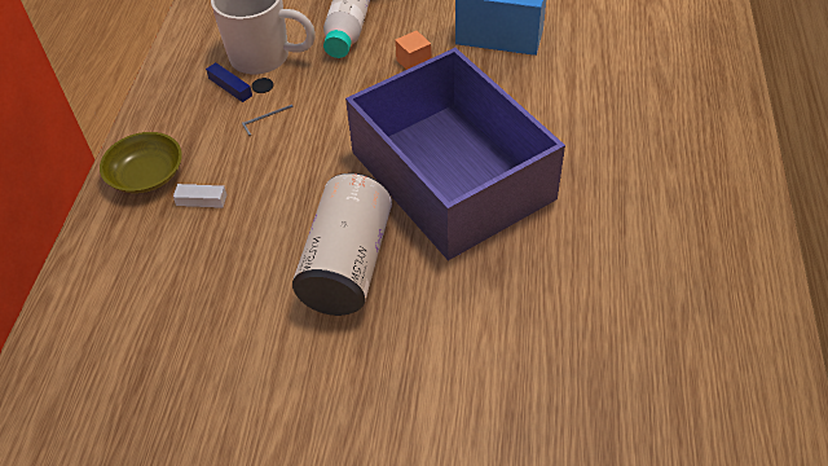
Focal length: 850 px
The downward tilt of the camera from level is 51°.
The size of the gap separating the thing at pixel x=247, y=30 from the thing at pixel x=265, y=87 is 0.4 inches.
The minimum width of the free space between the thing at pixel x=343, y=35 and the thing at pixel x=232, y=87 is 3.8 inches.
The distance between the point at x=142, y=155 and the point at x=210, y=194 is 4.2 inches.
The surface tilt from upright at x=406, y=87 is 0°.
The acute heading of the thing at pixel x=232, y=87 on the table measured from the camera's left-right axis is 43°.
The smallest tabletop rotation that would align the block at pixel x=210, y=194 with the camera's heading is 83°.
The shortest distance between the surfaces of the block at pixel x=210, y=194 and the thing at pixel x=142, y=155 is 0.4 inches.
